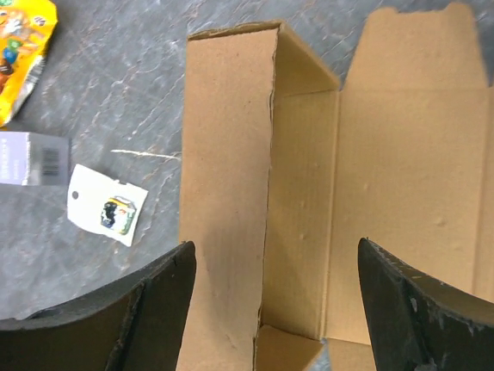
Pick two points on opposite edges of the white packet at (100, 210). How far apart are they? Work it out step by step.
Physical size ≈ 4.8 cm
Opposite edges: (93, 232), (112, 180)
Size in pixels = √((112 - 93)² + (232 - 180)²) = 55 px
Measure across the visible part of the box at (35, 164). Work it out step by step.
Physical size ≈ 4.1 cm
Opposite edges: (35, 133), (35, 184)
Size in pixels = 184 - 133 = 51 px
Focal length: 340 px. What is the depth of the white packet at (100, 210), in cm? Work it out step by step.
Distance = focal length · physical size / size in pixels = 340 · 4.8 / 55 = 29.7 cm
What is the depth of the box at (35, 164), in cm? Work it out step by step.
Distance = focal length · physical size / size in pixels = 340 · 4.1 / 51 = 27.3 cm
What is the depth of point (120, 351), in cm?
7.9
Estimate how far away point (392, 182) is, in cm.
21.8
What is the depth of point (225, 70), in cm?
15.2
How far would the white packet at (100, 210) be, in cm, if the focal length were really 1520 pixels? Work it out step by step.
Distance = focal length · physical size / size in pixels = 1520 · 4.8 / 55 = 132.7 cm
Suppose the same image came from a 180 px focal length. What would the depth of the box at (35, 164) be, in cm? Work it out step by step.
Distance = focal length · physical size / size in pixels = 180 · 4.1 / 51 = 14.5 cm
